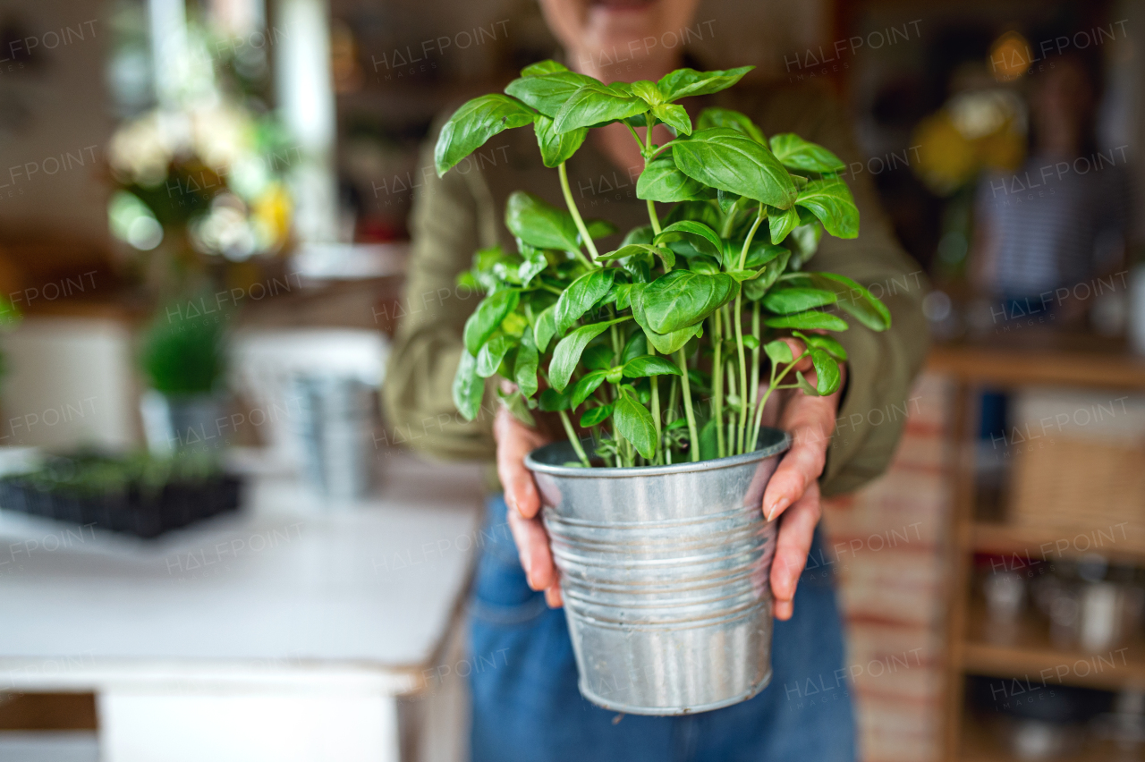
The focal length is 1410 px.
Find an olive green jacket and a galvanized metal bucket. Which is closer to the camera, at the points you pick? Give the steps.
Olive green jacket: at (612, 199), depth ≈ 109.2 cm
Galvanized metal bucket: at (665, 576), depth ≈ 77.2 cm
Depths: 77.2 < 109.2
Closer: galvanized metal bucket
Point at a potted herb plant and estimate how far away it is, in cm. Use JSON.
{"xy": [659, 372], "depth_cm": 76.4}
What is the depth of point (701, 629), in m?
0.782
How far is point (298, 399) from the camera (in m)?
1.367
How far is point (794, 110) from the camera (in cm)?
110.9
